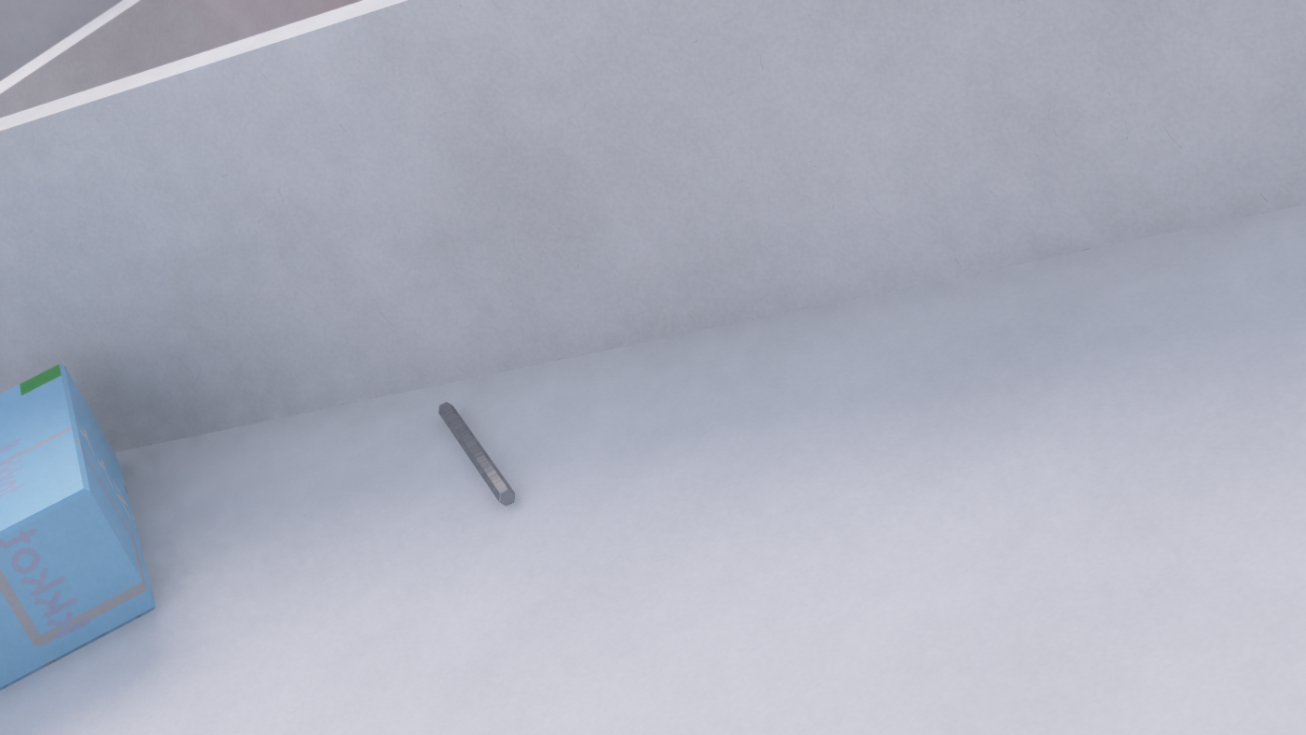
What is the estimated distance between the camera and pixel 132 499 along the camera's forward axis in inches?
17.13

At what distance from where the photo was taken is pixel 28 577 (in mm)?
370

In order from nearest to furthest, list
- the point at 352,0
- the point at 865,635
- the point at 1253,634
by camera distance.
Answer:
1. the point at 1253,634
2. the point at 865,635
3. the point at 352,0

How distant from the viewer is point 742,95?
366 millimetres

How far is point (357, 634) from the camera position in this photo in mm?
338

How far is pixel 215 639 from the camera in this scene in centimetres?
35.8

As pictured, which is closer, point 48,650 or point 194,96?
point 48,650

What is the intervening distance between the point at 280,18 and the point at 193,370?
0.155 metres

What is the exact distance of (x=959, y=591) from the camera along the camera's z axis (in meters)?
0.278

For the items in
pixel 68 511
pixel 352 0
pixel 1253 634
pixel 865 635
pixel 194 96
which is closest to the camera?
pixel 1253 634

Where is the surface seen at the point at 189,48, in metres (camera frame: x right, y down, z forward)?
(-0.116, -0.080, 0.534)

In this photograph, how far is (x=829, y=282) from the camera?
37.9 cm

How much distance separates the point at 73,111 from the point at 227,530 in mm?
91

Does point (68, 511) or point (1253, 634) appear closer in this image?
point (1253, 634)

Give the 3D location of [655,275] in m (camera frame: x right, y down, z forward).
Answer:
(0.000, -0.017, 0.391)

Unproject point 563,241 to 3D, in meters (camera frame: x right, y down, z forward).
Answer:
(-0.017, -0.023, 0.395)

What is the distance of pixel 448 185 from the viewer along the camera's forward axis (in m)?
0.398

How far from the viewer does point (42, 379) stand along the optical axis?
44.2 centimetres

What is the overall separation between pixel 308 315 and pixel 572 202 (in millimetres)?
68

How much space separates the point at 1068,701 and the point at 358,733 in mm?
111

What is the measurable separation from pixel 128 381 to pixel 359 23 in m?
0.111

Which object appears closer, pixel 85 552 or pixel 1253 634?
pixel 1253 634

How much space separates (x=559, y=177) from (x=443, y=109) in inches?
0.97
